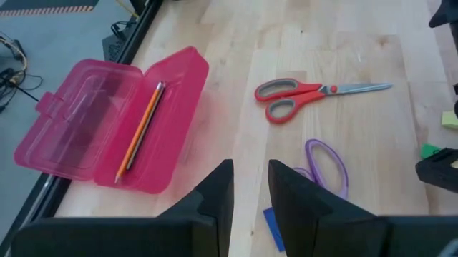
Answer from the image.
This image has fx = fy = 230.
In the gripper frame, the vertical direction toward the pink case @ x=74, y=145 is down.
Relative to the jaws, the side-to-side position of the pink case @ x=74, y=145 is 271 millimeters left.
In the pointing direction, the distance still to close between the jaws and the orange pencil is 250 millimeters.
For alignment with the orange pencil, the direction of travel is left.
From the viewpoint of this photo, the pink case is 380 millimeters away.
